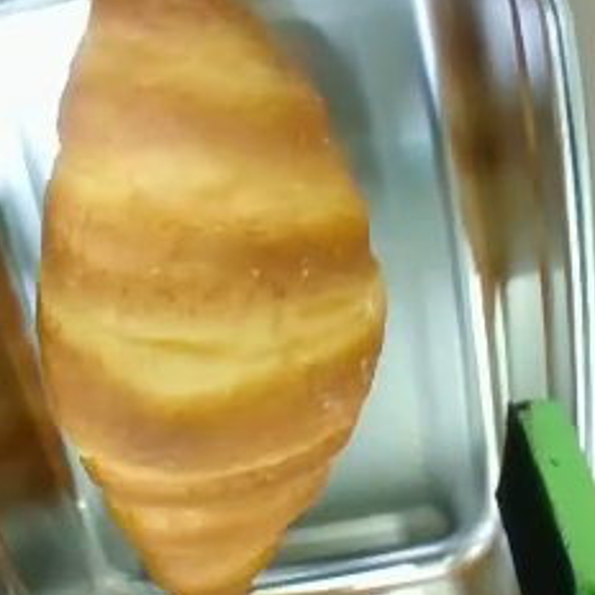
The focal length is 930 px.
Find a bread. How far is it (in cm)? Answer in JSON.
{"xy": [214, 298], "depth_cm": 15.4}
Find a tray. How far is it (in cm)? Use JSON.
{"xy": [419, 3], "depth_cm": 18.1}
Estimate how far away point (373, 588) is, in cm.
23.2
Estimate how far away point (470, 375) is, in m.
0.21
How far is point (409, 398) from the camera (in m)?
0.22
